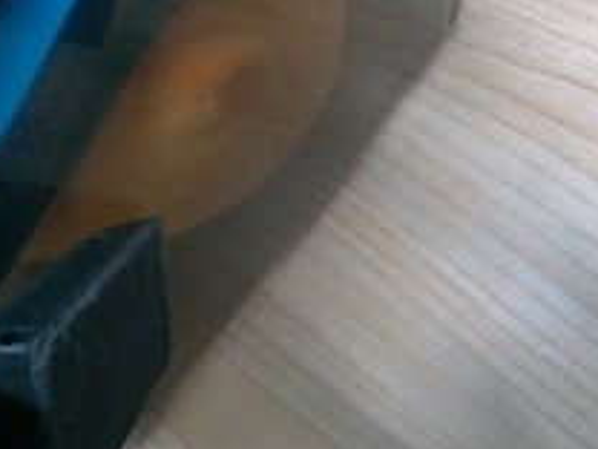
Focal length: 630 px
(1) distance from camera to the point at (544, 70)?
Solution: It's 6.8 inches away.
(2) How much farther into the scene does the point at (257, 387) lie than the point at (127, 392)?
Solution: Roughly 2.3 inches farther from the camera.
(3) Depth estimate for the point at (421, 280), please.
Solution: Roughly 5.8 inches.
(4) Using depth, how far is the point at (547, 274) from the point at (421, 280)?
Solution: That's roughly 1.2 inches.
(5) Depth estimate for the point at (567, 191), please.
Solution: Looks like 6.0 inches.
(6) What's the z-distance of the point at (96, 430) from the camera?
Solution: Maybe 3.0 inches.
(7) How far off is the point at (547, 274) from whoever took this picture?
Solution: It's 5.6 inches away.
